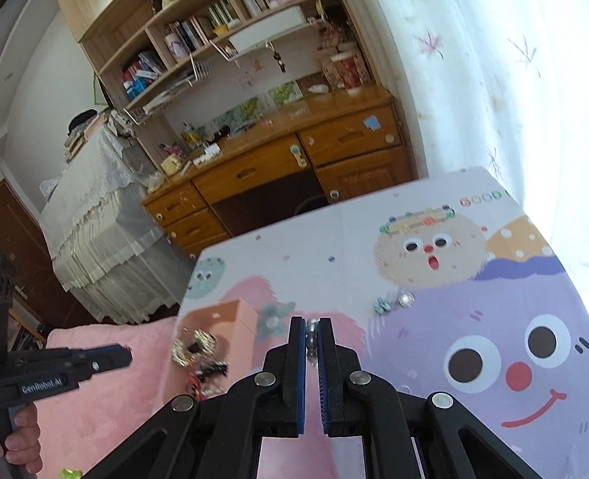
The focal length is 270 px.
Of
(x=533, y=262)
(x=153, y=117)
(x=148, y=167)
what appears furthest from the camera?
(x=148, y=167)

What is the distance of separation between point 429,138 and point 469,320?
16.56 inches

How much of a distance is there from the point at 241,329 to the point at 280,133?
0.73 m

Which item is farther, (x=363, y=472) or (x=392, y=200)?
(x=392, y=200)

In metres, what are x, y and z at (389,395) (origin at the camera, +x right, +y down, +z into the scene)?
(0.028, 0.045, 0.064)

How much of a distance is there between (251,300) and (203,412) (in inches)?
15.17

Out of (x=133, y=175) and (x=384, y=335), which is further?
(x=133, y=175)

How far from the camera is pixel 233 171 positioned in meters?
1.02

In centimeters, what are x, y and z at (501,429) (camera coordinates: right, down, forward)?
(20.2, 18.1, 14.8)

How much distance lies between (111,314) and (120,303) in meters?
0.31

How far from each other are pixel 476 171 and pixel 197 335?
59.7 cm

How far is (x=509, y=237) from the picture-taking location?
296 millimetres

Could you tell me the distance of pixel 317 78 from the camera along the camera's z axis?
1.19 metres

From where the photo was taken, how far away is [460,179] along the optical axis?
1.403 ft

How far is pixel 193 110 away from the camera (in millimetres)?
1368

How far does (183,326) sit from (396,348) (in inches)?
13.16

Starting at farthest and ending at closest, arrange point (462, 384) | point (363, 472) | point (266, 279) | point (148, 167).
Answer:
1. point (148, 167)
2. point (266, 279)
3. point (462, 384)
4. point (363, 472)

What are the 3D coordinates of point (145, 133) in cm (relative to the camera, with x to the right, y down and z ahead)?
(-83.4, -60.8, 123.9)

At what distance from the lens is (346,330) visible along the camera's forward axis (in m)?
0.32

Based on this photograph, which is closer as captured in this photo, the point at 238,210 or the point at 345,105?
the point at 345,105

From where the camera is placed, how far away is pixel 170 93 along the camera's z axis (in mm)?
983

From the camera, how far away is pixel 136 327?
78.3 cm

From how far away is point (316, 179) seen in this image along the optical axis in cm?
107.0
